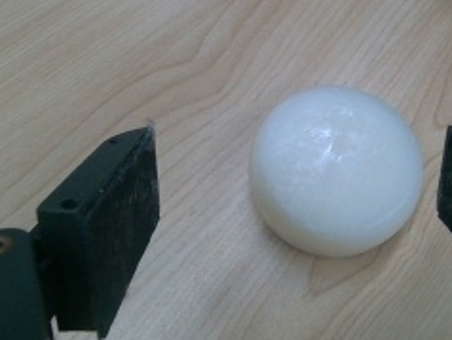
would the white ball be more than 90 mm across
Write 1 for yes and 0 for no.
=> 0
